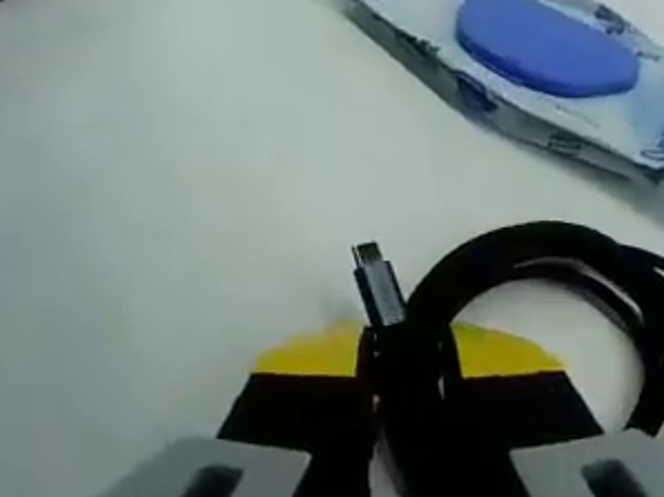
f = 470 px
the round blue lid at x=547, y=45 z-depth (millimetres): 202
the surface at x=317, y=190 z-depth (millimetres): 183
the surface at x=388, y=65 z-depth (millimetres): 222
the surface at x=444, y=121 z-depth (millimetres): 196
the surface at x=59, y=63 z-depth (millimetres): 260
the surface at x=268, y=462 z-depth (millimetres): 69
